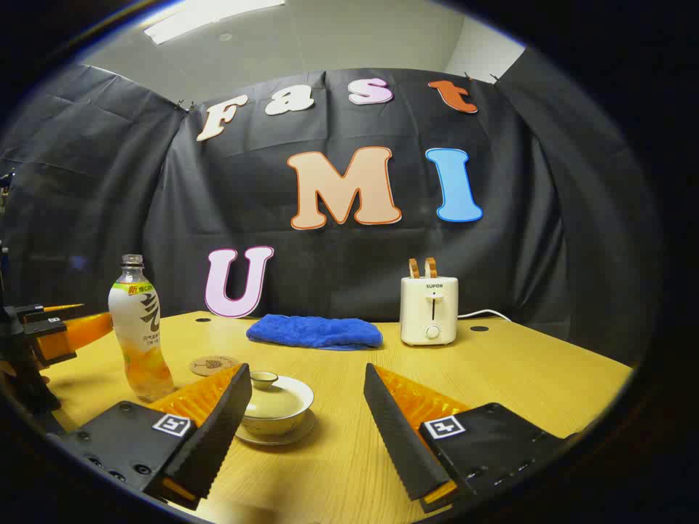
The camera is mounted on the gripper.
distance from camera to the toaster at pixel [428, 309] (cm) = 47.4
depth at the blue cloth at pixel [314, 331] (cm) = 55.0
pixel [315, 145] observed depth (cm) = 81.6
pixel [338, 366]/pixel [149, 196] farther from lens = pixel [149, 196]
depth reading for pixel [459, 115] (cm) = 70.6
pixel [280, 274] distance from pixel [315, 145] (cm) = 60.4
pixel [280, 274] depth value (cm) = 83.7
